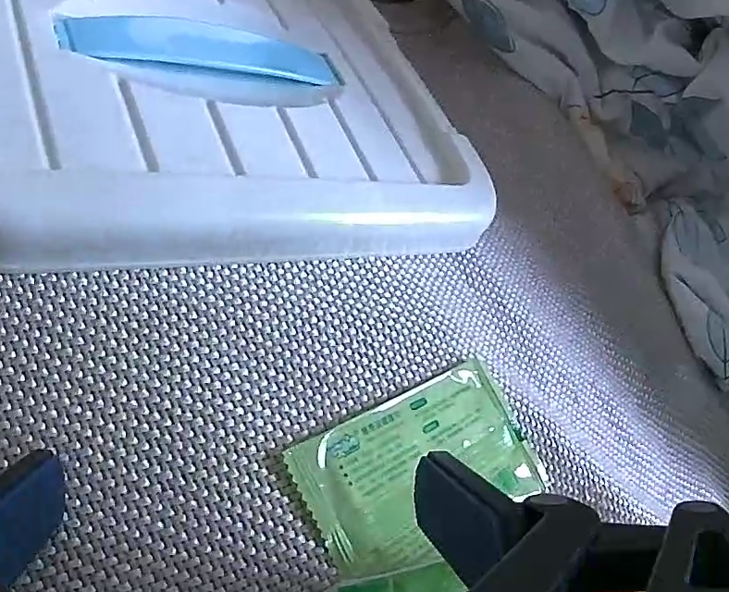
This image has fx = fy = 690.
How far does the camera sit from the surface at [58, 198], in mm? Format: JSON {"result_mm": 178}
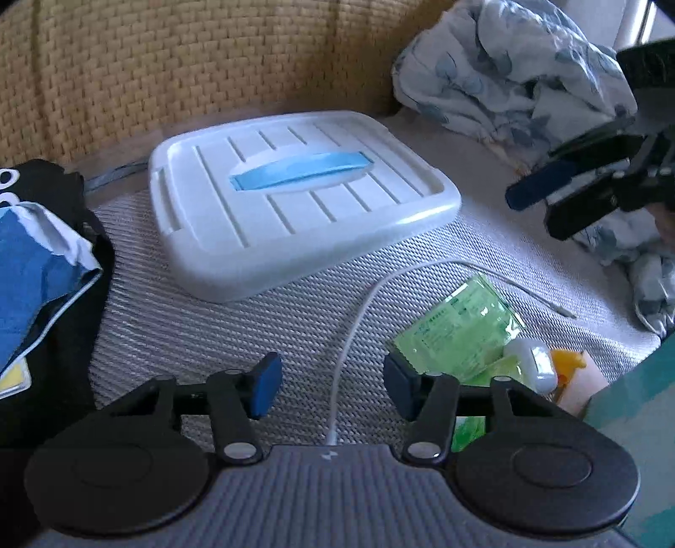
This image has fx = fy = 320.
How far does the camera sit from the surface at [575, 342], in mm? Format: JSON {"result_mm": 215}
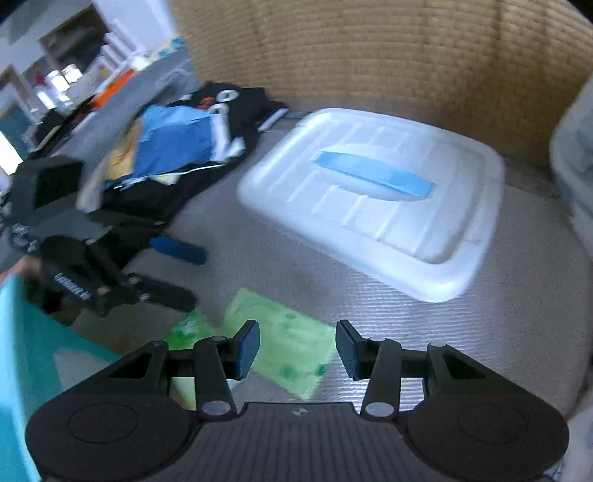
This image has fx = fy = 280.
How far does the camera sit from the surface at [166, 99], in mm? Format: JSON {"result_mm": 393}
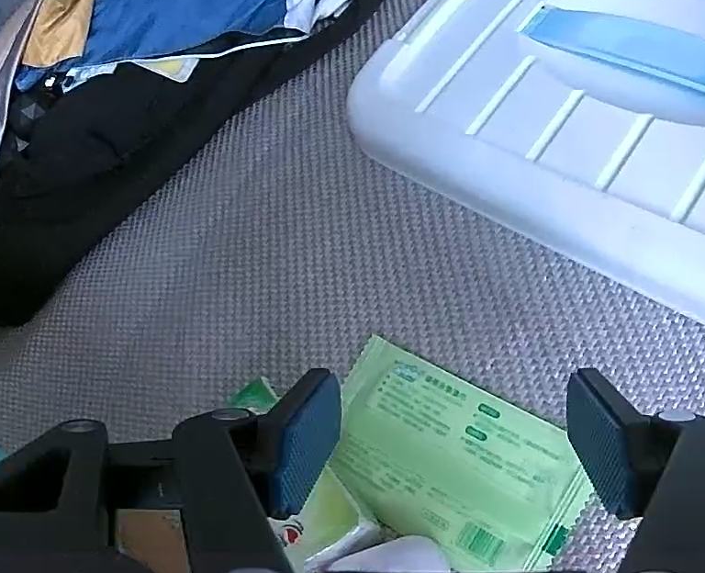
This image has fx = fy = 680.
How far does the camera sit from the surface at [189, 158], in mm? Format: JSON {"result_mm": 387}
